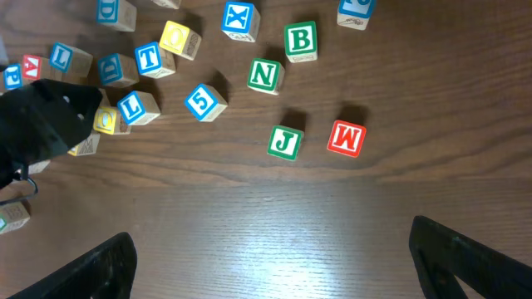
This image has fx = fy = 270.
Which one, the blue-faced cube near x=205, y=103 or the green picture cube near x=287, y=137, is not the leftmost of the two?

The green picture cube

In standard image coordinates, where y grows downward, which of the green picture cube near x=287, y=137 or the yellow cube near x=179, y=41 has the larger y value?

The green picture cube

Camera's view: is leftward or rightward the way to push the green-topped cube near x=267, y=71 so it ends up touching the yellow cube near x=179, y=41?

Leftward

